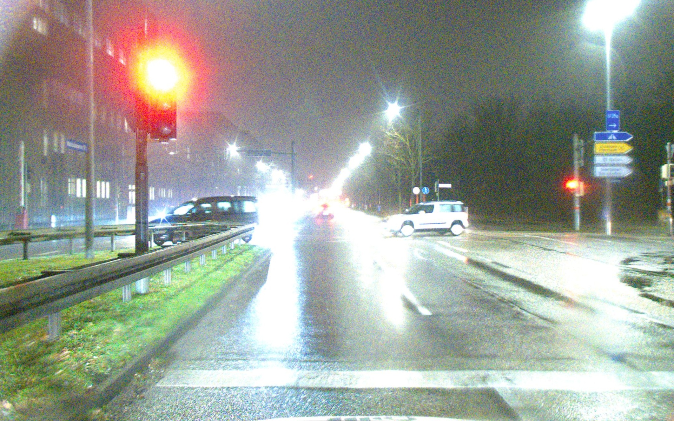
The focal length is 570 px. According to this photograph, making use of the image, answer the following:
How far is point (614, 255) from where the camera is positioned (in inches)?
687

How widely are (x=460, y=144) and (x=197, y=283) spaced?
68.4 meters

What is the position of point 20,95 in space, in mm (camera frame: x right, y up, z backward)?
(-25158, 8304, -44344)

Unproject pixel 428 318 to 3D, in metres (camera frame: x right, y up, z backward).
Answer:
(1.21, -1.49, -7.98)

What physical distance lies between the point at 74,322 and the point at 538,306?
6.71 metres

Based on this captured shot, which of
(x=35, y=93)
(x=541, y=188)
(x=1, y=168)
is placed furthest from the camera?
(x=541, y=188)

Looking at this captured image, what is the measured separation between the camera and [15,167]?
43.7 m

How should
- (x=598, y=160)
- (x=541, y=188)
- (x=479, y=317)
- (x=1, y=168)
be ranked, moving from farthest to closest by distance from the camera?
(x=541, y=188) > (x=1, y=168) > (x=598, y=160) > (x=479, y=317)

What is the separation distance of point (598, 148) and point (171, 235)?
19.1 metres

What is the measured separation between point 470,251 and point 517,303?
986cm

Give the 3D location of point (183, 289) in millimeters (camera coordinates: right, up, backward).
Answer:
(-2526, -1248, -8972)

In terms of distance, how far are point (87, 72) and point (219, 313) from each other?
7.70 m

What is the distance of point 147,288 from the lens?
8.58m

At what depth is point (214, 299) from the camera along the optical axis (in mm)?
8662

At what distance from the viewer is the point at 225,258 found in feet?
44.7

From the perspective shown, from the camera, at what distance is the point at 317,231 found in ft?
139

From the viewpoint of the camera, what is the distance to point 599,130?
26022 millimetres

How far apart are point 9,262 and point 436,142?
44.6m

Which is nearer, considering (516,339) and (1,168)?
(516,339)

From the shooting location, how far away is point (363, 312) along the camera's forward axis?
27.6 feet

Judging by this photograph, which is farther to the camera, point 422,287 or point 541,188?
point 541,188

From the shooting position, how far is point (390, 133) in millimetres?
58053

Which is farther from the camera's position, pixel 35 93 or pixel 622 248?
pixel 35 93
